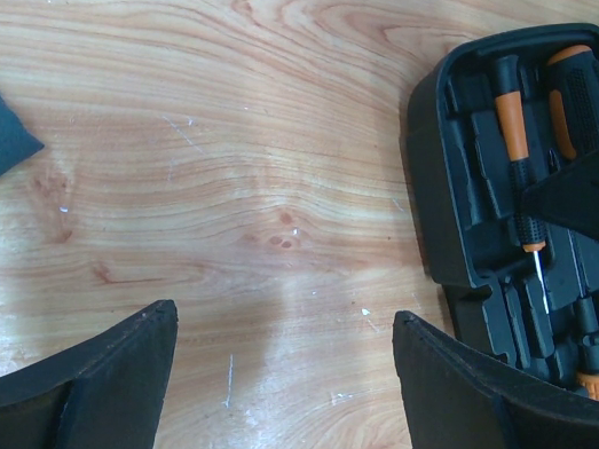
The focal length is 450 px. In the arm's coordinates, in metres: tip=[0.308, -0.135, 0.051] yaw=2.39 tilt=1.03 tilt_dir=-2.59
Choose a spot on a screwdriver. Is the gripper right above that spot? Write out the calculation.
Screwdriver: at (505, 86)
Spot straight below the gripper: (245, 314)
Offset right in the image ≈ 0.114 m
Offset up in the image ≈ 0.109 m
Image right, in the arm's axes = (cos(yaw), sin(yaw)) = (cos(2.39), sin(2.39)) = (-0.731, 0.683)
Image up, in the arm's axes = (-sin(yaw), cos(yaw)) = (-0.683, -0.731)
Move = offset right × image right + offset up × image up = 0.114 × (-0.731, 0.683) + 0.109 × (-0.683, -0.731) = (-0.158, -0.002) m
Goal = tip + move = (0.308, -0.135) + (-0.158, -0.002) = (0.150, -0.137) m
Distance to move = √((-0.158)² + (-0.002)²) = 0.158 m
Lined up (within 0.02 m)? 0.158 ≥ 0.02, so no
